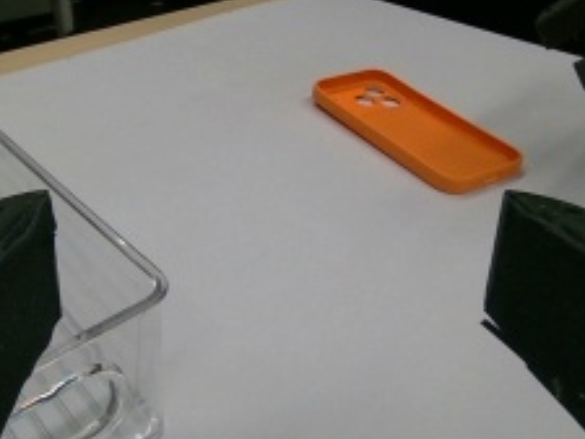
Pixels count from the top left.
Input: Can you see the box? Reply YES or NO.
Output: YES.
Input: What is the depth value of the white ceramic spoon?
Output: I can't tell, because I don't see any white ceramic spoon.
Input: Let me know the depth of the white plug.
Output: I don't see the white plug anywhere in the frame.
